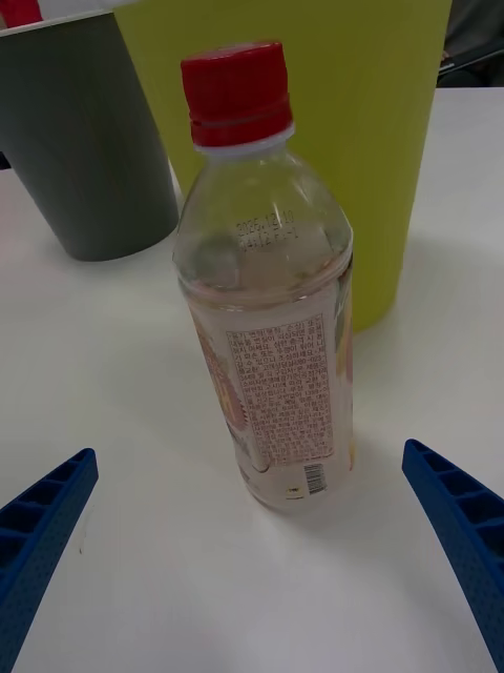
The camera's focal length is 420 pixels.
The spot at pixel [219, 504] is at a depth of 0.232 metres.
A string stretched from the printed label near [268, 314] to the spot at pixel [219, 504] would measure 0.143 metres.
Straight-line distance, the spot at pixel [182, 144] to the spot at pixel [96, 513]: 0.221 metres.
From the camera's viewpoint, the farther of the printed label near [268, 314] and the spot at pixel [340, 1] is the spot at pixel [340, 1].
